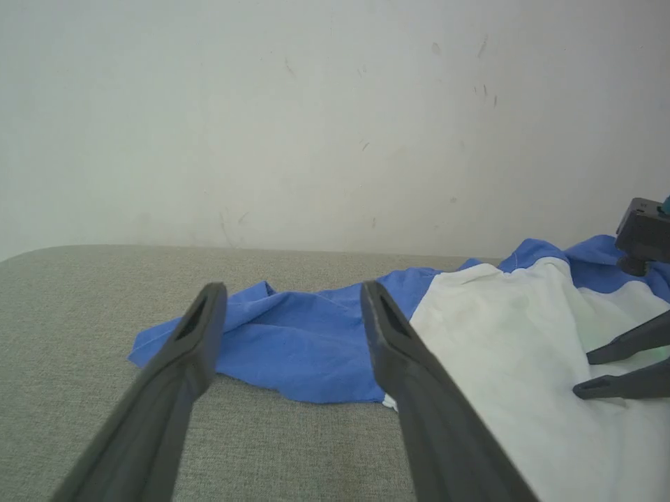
Looking through the camera, the spot at (464, 160) is about 55 cm away.
The camera is separated from the spot at (7, 103) by 48 cm.
From the camera, the spot at (588, 102) is more distant than the spot at (648, 231) by 22 cm.
The spot at (4, 228) has a depth from the camera of 58 cm.
Checking the spot at (8, 93) against the spot at (21, 390), the farther from the camera turns out to be the spot at (8, 93).
The 3D distance between the spot at (8, 93) and the spot at (21, 390) comes to 51 cm.
